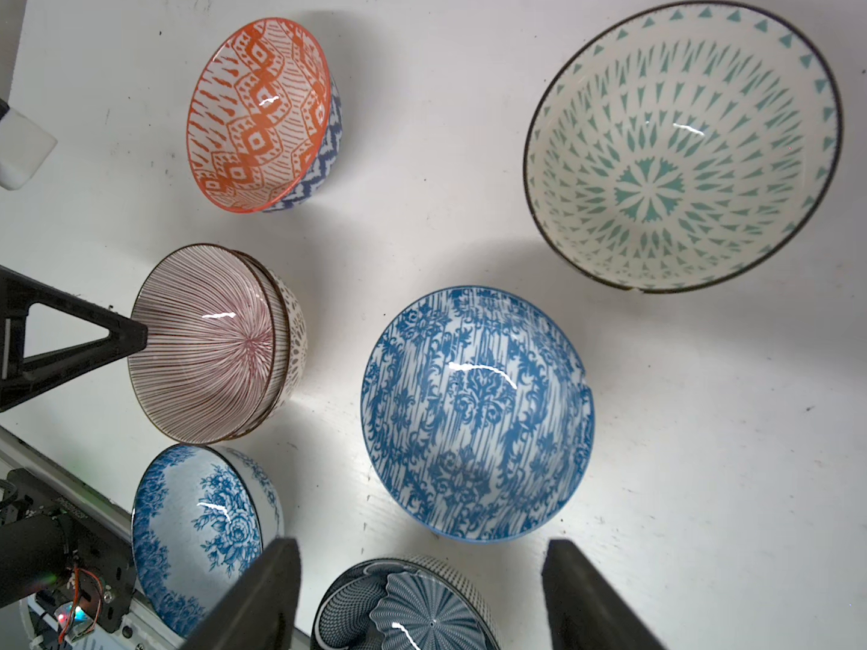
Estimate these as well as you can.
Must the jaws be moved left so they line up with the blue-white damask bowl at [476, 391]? No.
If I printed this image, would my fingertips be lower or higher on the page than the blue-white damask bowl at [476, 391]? Lower.
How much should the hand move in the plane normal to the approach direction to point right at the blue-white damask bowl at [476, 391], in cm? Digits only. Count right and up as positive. (3.7, -5.3)
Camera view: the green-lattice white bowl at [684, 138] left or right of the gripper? right
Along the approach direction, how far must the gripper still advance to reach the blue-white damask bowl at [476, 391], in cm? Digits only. 14.3
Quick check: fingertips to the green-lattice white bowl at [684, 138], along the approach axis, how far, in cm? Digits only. 17.2
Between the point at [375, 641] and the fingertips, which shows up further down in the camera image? The point at [375, 641].
